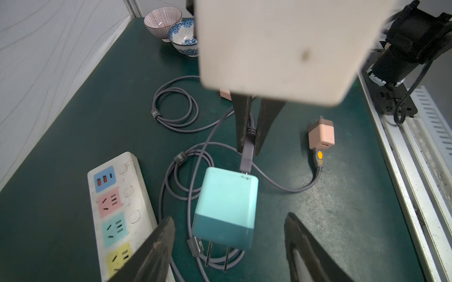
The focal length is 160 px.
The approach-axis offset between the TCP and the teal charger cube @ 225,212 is 0.9 cm.
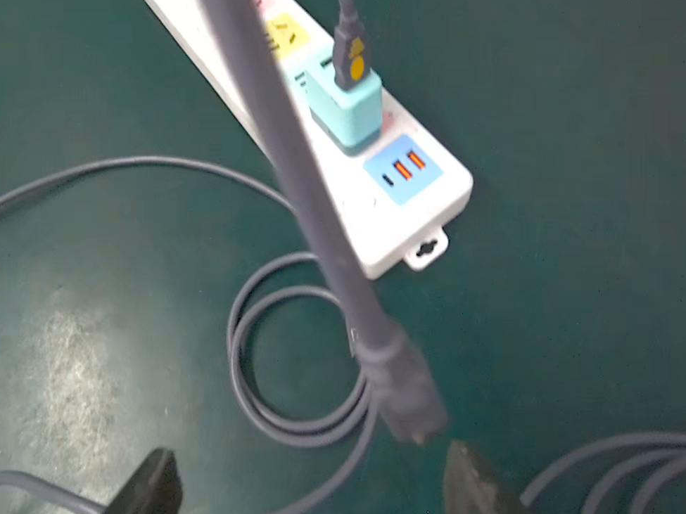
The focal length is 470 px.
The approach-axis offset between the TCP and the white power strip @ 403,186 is 18.2 cm.
